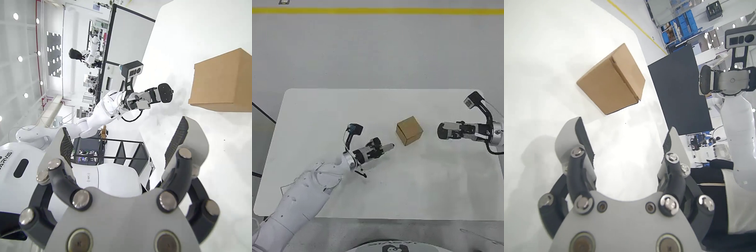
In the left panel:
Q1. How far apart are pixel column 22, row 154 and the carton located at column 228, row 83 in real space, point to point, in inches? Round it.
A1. My estimate is 23 in.

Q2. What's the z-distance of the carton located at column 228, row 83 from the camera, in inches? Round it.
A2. Roughly 6 in.

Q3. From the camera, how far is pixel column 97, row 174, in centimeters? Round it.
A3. About 47 cm.

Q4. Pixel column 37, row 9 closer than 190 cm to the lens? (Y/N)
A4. N

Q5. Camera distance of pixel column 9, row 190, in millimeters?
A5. Somewhere near 301 mm.

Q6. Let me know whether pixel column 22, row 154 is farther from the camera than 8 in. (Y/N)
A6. Y

